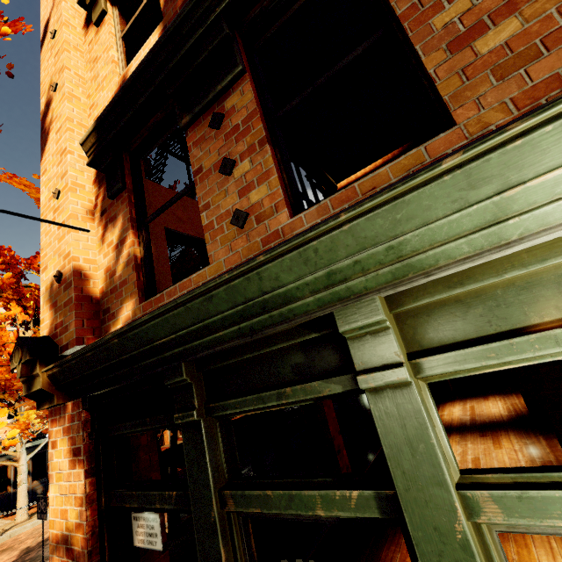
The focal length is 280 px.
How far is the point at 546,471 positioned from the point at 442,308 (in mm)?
744

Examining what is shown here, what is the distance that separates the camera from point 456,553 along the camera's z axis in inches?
46.2

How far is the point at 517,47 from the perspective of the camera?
4.27 feet

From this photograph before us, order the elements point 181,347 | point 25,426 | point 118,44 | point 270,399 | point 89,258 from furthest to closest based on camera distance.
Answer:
1. point 25,426
2. point 118,44
3. point 89,258
4. point 181,347
5. point 270,399

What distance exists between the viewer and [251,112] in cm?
221

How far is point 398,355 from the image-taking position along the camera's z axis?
1.36m

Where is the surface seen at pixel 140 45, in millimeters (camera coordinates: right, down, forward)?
(-1810, -3028, 3609)

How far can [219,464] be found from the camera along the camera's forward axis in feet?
6.68

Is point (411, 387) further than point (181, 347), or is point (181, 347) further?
point (181, 347)

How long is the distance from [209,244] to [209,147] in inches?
34.1

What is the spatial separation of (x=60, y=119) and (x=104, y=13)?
66.5 inches

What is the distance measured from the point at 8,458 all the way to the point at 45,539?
7.97 meters

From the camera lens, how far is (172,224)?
514 centimetres

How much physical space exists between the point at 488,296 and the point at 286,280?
37.1 inches

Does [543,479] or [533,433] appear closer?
[543,479]

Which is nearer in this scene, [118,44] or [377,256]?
[377,256]

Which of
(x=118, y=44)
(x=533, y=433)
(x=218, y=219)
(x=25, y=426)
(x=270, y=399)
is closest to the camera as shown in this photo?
(x=270, y=399)

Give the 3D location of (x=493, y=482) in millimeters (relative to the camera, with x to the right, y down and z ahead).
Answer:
(916, 867, 1209)

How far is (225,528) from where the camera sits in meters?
1.90

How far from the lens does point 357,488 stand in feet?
4.83

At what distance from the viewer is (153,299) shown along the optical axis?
2.64 meters

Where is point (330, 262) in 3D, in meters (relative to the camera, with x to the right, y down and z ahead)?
(0.25, -0.09, 1.39)

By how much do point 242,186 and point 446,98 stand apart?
1.37m
